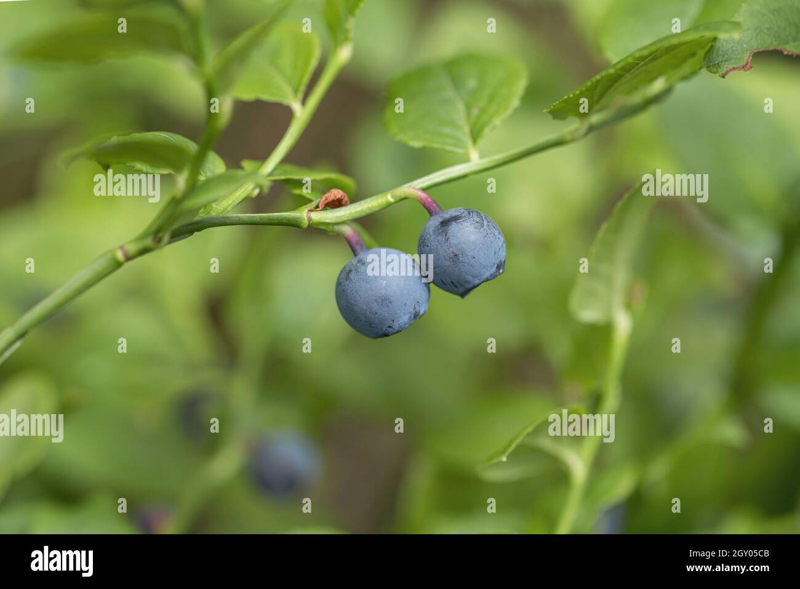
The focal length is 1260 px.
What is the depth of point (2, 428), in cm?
13.2
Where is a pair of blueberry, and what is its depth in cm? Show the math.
Position in the image: (410, 295)
Opposite edges: (343, 316), (499, 228)
Size in the image = √((499 − 343)² + (316 − 228)²) = 179 px
True size ≈ 1.4 cm
Distance = focal length × true size / size in the image = 1260 × 1.4 / 179 = 9.9 cm
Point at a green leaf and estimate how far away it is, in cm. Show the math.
Position in the image: (643, 71)
Opposite edges: (554, 116), (738, 24)
Size in the image = √((738 − 554)² + (116 − 24)²) = 206 px
True size ≈ 1.6 cm
Distance = focal length × true size / size in the image = 1260 × 1.6 / 206 = 9.8 cm
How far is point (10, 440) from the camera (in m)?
0.129
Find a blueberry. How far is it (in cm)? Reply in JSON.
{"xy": [381, 292], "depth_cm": 9.4}
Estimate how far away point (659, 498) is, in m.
0.144
